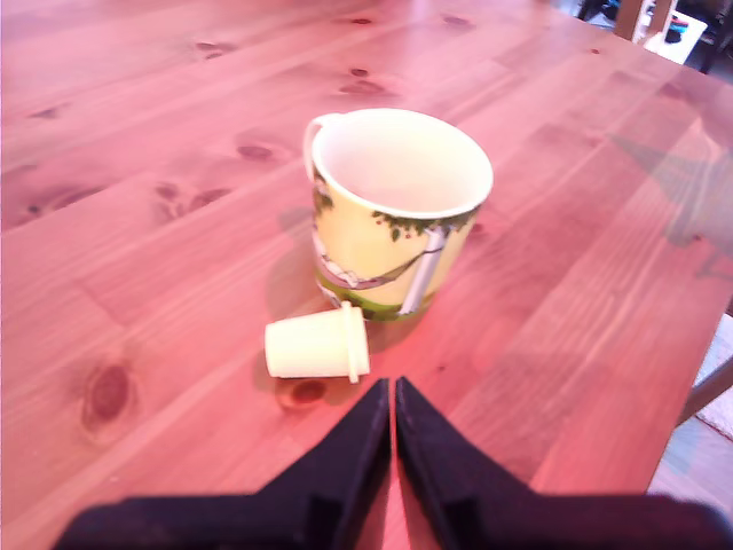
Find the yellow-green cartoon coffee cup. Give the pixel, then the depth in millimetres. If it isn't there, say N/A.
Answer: (395, 219), 211 mm
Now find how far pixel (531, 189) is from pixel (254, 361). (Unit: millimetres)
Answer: 237
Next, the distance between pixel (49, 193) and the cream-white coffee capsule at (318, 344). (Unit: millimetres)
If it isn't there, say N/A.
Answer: 191
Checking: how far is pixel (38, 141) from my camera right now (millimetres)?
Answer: 324
